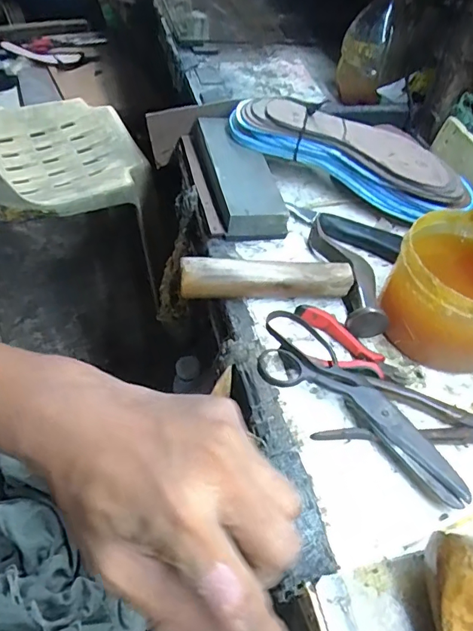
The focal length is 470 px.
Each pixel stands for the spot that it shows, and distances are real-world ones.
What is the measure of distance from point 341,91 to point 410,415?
0.580 metres

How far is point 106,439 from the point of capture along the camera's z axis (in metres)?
0.213

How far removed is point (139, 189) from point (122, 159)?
76mm

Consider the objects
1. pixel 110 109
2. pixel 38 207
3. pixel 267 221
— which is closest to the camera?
pixel 267 221

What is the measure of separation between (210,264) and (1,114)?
1.068m

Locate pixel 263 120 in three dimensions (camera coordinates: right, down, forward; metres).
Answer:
(0.030, -0.214, 0.514)

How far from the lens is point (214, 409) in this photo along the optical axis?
9.13 inches

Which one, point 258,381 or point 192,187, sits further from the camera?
point 192,187

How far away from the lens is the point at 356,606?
0.262 m

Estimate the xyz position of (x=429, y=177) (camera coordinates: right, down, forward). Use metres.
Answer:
(0.205, -0.146, 0.495)

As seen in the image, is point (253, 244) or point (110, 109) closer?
point (253, 244)

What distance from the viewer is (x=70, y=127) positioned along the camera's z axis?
1163 millimetres

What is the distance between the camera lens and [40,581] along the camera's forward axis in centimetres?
37.0

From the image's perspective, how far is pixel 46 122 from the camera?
1.174m

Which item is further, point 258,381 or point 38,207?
point 38,207

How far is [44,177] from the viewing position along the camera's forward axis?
1.057 meters

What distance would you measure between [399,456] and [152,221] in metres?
0.919

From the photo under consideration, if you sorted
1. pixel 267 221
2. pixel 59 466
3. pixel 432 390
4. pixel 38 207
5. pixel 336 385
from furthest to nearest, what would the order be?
1. pixel 38 207
2. pixel 267 221
3. pixel 432 390
4. pixel 336 385
5. pixel 59 466

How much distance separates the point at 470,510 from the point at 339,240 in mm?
275

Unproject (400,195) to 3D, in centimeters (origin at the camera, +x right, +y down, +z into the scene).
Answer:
(17.6, -12.9, 50.2)

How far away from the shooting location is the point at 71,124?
3.817ft

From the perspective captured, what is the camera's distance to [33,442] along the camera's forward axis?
21.8 centimetres

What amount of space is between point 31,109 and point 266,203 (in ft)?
3.321
